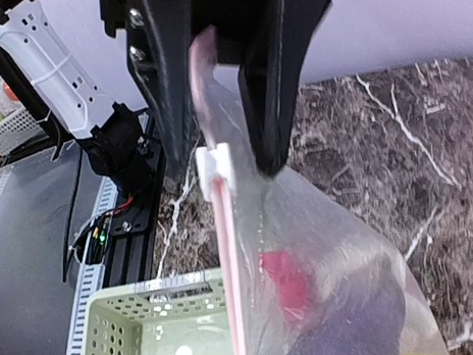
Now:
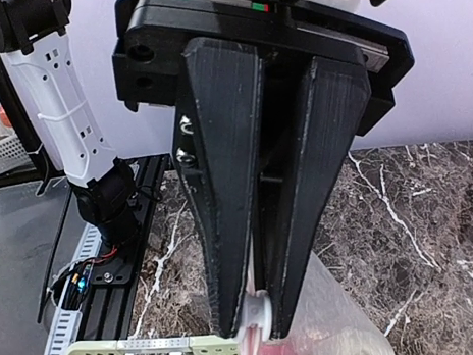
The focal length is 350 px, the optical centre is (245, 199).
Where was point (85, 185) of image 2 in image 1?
[89, 134]
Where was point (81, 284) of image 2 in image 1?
[102, 237]
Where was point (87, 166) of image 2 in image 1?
[86, 115]
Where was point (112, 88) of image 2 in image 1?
[110, 43]
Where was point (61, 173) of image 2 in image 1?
[72, 135]
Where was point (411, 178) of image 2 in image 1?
[423, 96]
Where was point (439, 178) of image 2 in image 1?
[453, 94]
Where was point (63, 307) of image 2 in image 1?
[87, 262]
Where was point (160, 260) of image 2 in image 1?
[176, 202]
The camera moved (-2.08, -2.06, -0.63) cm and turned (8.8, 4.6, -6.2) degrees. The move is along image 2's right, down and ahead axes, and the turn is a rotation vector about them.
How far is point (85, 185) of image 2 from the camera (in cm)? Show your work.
Same point in image 1: (89, 134)
Lens distortion: too large to triangulate
Estimated depth ≈ 41.1 cm
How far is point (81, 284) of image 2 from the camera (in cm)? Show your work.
Same point in image 1: (102, 237)
Lens distortion: too large to triangulate
Estimated depth ≈ 48.5 cm
